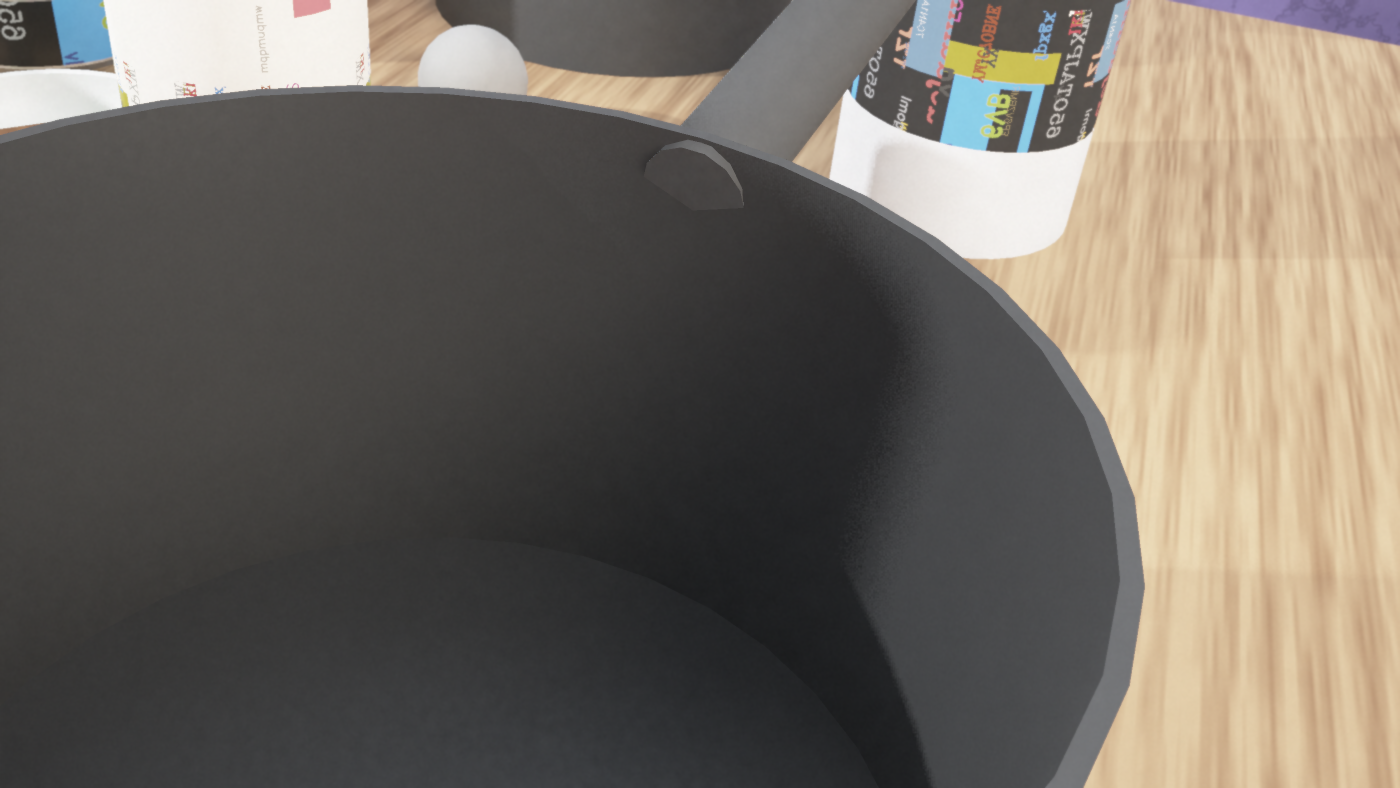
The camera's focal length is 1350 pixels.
Of the spot at x=635, y=35 and the spot at x=345, y=665, the shallower in depth is the spot at x=345, y=665.
The depth of the spot at x=329, y=77 is 35.1 cm.
Along the camera's viewing axis, the spot at x=331, y=296 is 27.7 cm out.
